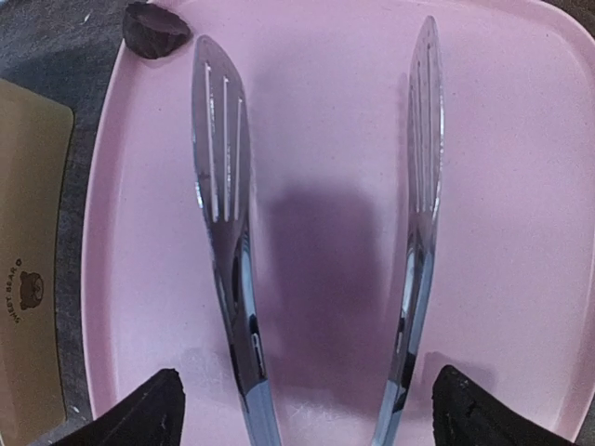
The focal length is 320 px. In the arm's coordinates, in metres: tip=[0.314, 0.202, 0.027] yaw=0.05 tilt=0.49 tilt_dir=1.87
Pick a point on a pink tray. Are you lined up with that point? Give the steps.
Pink tray: at (323, 65)
Spot straight below the gripper: (312, 371)
Offset right in the picture ≈ 0.007 m
Offset up in the picture ≈ 0.115 m
Picture right, in the arm's axes = (cos(yaw), sin(yaw)) = (cos(0.05), sin(0.05)) = (0.999, 0.050)
Picture up, in the arm's axes = (-sin(yaw), cos(yaw)) = (-0.050, 0.999)
Move = offset right × picture right + offset up × picture up = 0.007 × (0.999, 0.050) + 0.115 × (-0.050, 0.999) = (0.001, 0.115) m
New position = tip + move = (0.314, 0.202) + (0.001, 0.115) = (0.315, 0.317) m
Length of the move = √(0.001² + 0.115²) = 0.115 m
Lined up (within 0.02 m)? 0.115 ≥ 0.02, so no
